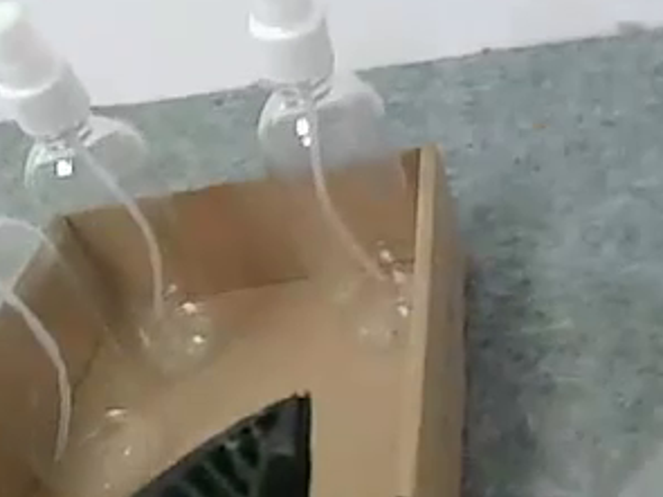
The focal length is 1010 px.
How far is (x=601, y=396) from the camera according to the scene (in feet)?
1.222

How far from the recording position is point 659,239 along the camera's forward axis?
0.425 meters

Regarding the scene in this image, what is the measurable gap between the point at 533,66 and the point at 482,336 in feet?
0.643

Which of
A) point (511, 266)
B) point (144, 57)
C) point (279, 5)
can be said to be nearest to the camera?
point (279, 5)

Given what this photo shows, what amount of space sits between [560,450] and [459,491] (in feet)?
0.134

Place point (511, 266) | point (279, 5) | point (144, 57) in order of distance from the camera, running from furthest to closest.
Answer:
point (144, 57), point (511, 266), point (279, 5)

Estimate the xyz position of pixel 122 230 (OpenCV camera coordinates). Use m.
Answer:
(-0.081, -0.007, 0.402)

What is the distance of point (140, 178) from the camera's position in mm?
394

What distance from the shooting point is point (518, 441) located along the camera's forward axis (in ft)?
1.209

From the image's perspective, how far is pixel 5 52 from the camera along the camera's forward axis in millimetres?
341

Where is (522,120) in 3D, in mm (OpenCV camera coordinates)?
(99, -66, 516)

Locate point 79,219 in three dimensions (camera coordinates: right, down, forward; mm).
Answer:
(-95, -11, 394)

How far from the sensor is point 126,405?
1.439 ft

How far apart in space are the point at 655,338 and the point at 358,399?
0.120m

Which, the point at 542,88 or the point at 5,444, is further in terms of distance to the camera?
the point at 542,88

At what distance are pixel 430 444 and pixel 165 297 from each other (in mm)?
158

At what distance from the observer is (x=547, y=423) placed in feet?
1.217

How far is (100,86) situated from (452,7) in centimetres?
22.6

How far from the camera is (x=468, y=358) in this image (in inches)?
15.96

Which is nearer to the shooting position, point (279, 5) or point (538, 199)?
point (279, 5)

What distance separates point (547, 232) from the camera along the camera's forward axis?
1.478 ft

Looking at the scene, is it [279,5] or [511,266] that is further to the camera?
[511,266]

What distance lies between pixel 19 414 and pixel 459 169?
237mm
